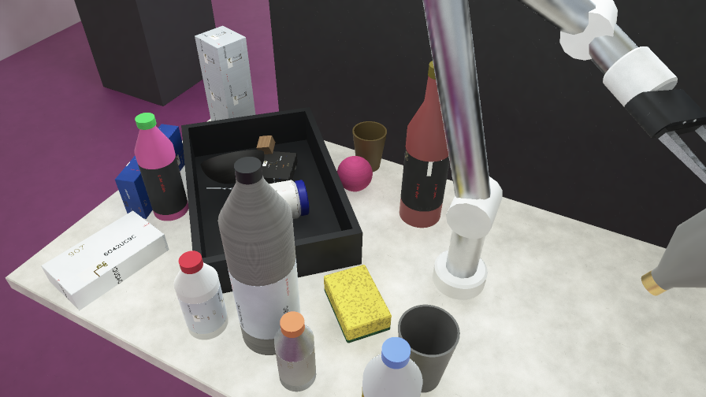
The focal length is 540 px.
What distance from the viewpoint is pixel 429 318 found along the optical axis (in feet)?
2.344

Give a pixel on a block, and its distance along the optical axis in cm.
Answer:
(266,144), 105.2 cm

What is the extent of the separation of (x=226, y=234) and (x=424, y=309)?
0.905 ft

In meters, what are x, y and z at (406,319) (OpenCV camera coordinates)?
(0.071, 0.158, 0.701)

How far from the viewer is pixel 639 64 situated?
2.112 ft

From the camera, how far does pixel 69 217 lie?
7.102 ft

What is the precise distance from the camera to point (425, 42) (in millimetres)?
1169

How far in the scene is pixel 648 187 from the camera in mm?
1129

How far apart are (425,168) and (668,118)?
1.193ft

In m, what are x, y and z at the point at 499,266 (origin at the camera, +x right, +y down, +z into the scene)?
(0.245, 0.114, 0.896)

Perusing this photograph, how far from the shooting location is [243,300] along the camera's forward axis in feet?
2.266

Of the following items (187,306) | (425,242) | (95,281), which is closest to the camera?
(187,306)

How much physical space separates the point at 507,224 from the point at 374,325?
0.343 m

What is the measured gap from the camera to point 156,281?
86.3 cm

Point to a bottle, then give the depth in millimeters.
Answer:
(425, 161), 864 millimeters

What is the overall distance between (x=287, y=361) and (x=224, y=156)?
0.401 meters

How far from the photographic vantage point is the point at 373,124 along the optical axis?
106.3 cm

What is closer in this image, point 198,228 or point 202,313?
point 202,313

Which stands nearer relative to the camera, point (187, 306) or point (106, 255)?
point (187, 306)
